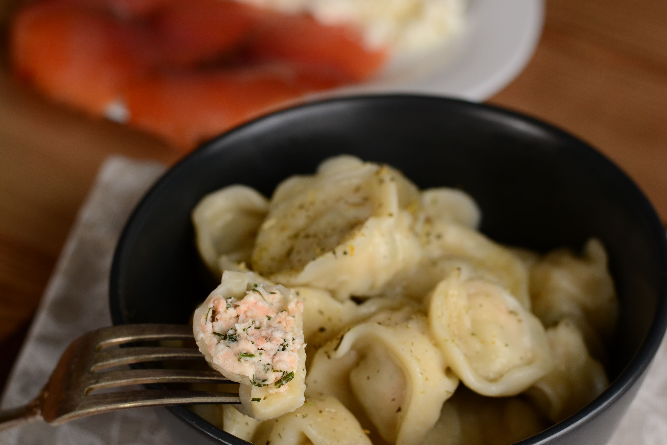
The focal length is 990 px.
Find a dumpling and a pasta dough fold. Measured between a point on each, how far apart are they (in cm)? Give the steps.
Dumpling: pixel (339, 229), depth ~ 27.5 cm
Pasta dough fold: pixel (487, 334), depth ~ 25.5 cm
Difference across the image ~ 4.6 cm
Depth difference = 27.5 - 25.5 = 2.0 cm
Total distance = sqrt(difference across the image**2 + depth difference**2) = sqrt(4.6**2 + 2.0**2) = 5.0 cm
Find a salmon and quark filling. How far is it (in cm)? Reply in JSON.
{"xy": [251, 331], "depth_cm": 21.2}
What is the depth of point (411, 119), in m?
0.297
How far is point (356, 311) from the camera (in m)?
0.263
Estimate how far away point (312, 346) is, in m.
0.255
